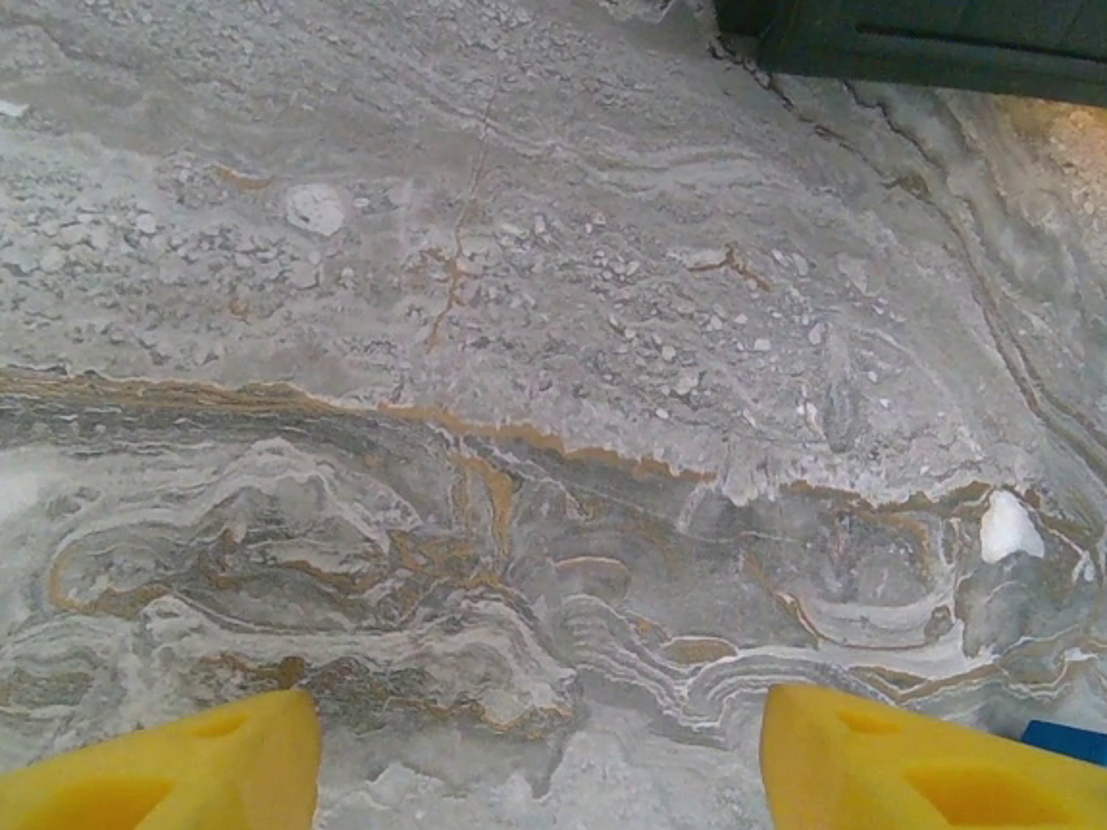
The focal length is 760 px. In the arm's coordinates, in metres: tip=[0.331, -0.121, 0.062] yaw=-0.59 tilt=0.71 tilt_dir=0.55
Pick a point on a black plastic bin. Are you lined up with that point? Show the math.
Black plastic bin: pixel (1019, 39)
Going straight down, the gripper lands at: (446, 685)
Error right in the image ≈ 0.118 m
Error up in the image ≈ 0.135 m
Image right, in the arm's axes = (cos(yaw), sin(yaw)) = (cos(-0.59), sin(-0.59)) = (0.831, -0.556)
Image up, in the arm's axes = (-sin(yaw), cos(yaw)) = (0.556, 0.831)
Move = error right * image right + error up * image up = 0.118 * (0.831, -0.556) + 0.135 * (0.556, 0.831) = (0.173, 0.047) m
New position = tip + move = (0.331, -0.121) + (0.173, 0.047) = (0.504, -0.074) m
Length of the move = sqrt(0.173^2 + 0.047^2) = 0.179 m
Lined up (within 0.02 m)? 0.179 >= 0.02, so no
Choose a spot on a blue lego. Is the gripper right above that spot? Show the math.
Blue lego: pixel (1057, 734)
Going straight down, the gripper lands at: (446, 685)
Error right in the image ≈ 0.145 m
Error up in the image ≈ -0.016 m
Image right, in the arm's axes = (cos(yaw), sin(yaw)) = (cos(-0.59), sin(-0.59)) = (0.831, -0.556)
Image up, in the arm's axes = (-sin(yaw), cos(yaw)) = (0.556, 0.831)
Move = error right * image right + error up * image up = 0.145 * (0.831, -0.556) + (-0.016) * (0.556, 0.831) = (0.112, -0.094) m
New position = tip + move = (0.331, -0.121) + (0.112, -0.094) = (0.443, -0.215) m
Length of the move = sqrt(0.112^2 + (-0.094)^2) = 0.146 m
Lined up (within 0.02 m)? 0.146 >= 0.02, so no
